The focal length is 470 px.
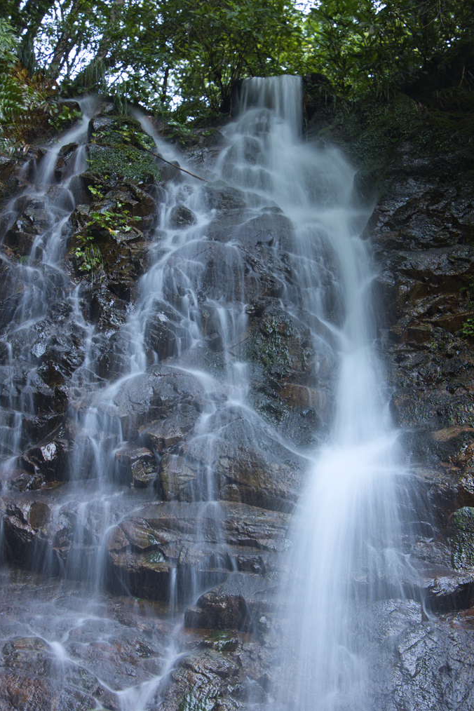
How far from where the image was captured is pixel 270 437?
210 inches

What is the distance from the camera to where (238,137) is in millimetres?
11281

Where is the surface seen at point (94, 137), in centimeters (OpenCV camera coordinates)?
(-300, -460, 982)

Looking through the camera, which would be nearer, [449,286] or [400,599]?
[400,599]

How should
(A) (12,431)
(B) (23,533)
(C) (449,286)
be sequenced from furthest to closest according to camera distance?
(C) (449,286)
(A) (12,431)
(B) (23,533)

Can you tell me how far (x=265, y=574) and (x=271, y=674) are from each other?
80 centimetres

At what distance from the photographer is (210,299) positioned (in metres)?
7.25

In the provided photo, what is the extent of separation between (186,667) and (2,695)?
1273 millimetres

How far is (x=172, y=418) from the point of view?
5501 mm

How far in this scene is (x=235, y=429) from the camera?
5259 mm

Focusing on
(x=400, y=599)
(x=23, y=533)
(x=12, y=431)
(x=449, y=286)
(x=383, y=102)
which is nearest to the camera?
(x=400, y=599)

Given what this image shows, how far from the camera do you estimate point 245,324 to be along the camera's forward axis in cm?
685

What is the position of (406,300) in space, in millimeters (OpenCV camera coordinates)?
(2482, -807, 6848)

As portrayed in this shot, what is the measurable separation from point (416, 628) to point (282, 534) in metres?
1.30

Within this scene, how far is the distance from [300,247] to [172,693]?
21.5 feet

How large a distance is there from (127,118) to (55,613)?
9.66m

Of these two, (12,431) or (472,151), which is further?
(472,151)

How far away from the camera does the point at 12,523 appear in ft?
15.7

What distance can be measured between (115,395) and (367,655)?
382 centimetres

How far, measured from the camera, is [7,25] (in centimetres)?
949

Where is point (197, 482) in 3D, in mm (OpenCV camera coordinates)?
(-404, 1289, 4759)

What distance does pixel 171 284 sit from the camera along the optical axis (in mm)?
7384

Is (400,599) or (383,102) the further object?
(383,102)
